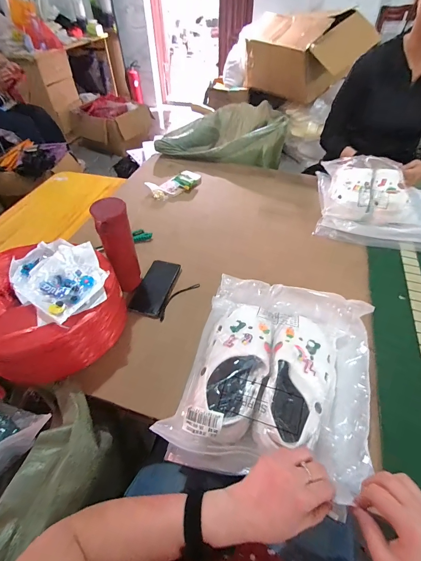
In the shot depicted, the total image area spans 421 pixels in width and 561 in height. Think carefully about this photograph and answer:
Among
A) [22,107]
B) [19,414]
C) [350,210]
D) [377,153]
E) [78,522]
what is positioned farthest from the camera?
[22,107]

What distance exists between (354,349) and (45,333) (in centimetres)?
54.8

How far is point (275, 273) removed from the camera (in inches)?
31.13

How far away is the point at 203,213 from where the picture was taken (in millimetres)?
927

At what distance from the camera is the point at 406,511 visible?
1.037 ft

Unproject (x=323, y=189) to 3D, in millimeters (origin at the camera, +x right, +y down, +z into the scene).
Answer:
(400, -323, 1023)

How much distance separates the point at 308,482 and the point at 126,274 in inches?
19.80

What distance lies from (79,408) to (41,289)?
0.211 meters

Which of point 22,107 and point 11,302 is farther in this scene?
point 22,107

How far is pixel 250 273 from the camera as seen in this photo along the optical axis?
78.9 cm

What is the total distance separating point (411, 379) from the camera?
1.716 feet

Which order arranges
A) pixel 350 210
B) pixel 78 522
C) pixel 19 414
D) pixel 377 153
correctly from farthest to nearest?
pixel 377 153 > pixel 350 210 > pixel 19 414 > pixel 78 522

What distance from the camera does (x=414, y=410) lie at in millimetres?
492

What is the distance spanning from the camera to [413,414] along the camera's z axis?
491 mm

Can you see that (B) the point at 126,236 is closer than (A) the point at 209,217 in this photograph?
Yes

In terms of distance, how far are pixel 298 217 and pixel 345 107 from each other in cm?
60.8

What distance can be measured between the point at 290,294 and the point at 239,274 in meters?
0.201

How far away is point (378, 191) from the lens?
85.8cm

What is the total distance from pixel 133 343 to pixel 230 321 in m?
0.210

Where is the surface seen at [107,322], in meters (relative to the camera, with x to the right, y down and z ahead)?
(-0.196, 0.080, 0.549)

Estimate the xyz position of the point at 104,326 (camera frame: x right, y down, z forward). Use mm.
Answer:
(-201, 88, 547)

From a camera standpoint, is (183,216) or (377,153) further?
(377,153)

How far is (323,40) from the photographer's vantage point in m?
2.209
